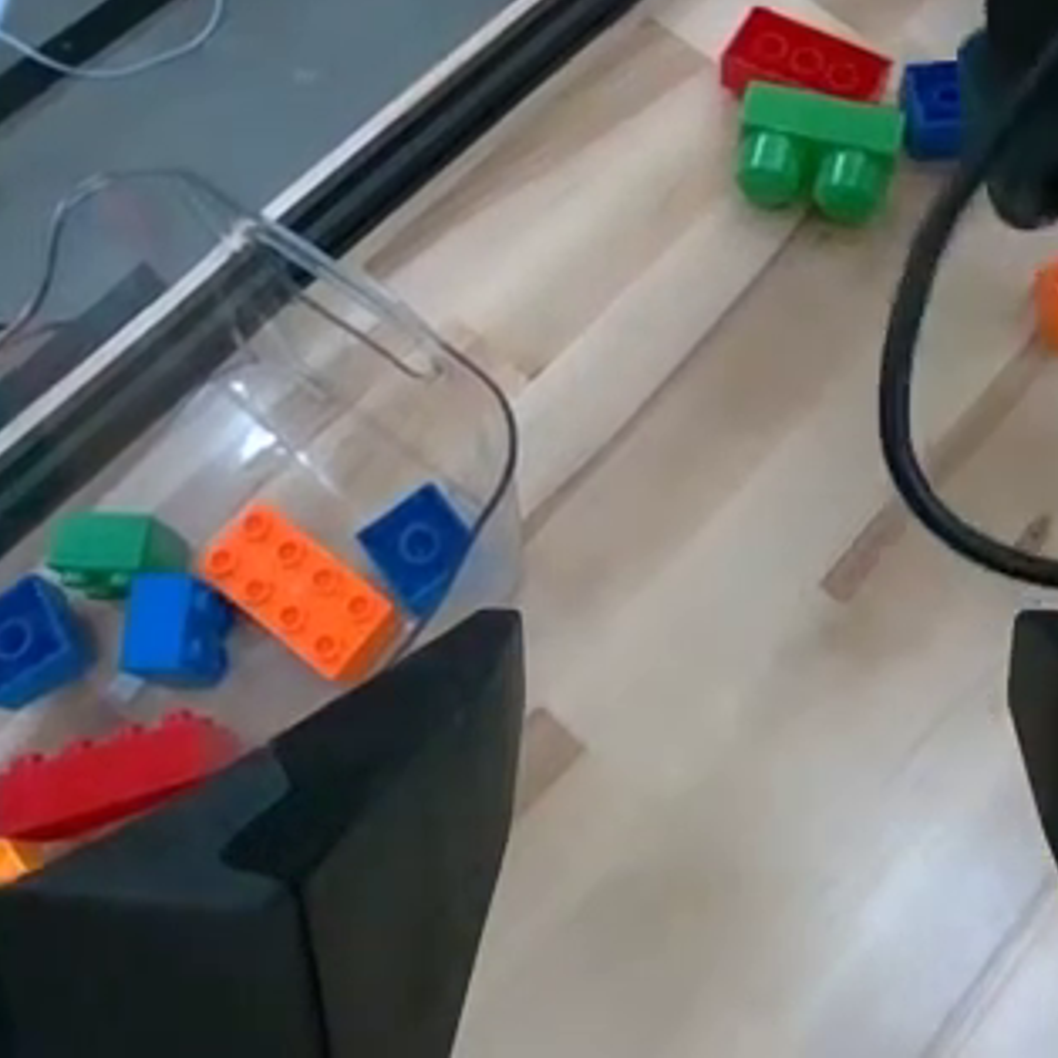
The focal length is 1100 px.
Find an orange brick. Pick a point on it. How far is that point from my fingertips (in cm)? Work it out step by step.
Where the fingertips would meet: at (775, 652), depth ≈ 11.0 cm
Orange brick: at (284, 581), depth ≈ 36.5 cm
Forward = object depth - fingertip depth = 36.5 - 11.0 = 25.5 cm
Right of the fingertips ≈ -14.0 cm
Down from the fingertips ≈ 2.1 cm
Total distance = √(forward² + right² + down²) = √(25.5² + (-14.0)² + 2.1²) = 29.2 cm
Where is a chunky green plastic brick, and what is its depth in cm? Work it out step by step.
Pixel: (112, 547)
Opposite edges: (119, 513), (119, 598)
Size in pixels = 598 - 513 = 85 px
Physical size ≈ 2.8 cm
Distance from the camera = focal length × physical size / size in pixels = 1100 × 2.8 / 85 = 36.2 cm
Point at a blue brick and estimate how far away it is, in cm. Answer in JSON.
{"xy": [15, 638], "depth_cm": 36.1}
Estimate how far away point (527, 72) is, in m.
0.463
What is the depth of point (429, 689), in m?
0.085
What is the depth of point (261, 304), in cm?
42.6
